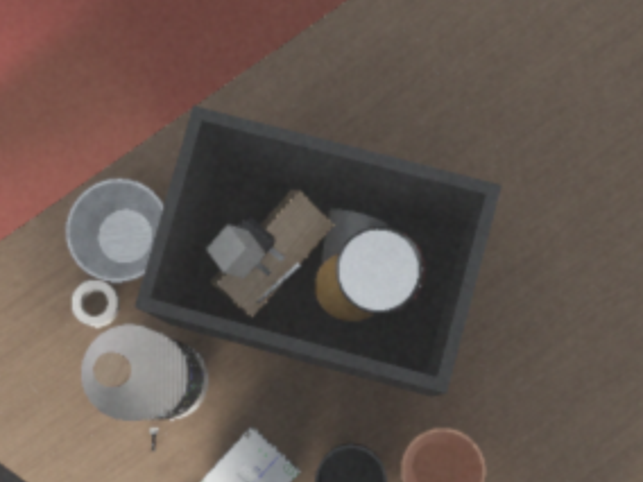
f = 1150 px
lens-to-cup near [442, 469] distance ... 1.25m
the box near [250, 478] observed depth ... 1.23m
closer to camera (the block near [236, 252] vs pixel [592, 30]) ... the block near [236, 252]
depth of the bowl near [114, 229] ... 1.30m
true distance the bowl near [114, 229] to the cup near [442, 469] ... 0.45m
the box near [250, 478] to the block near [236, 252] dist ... 0.26m
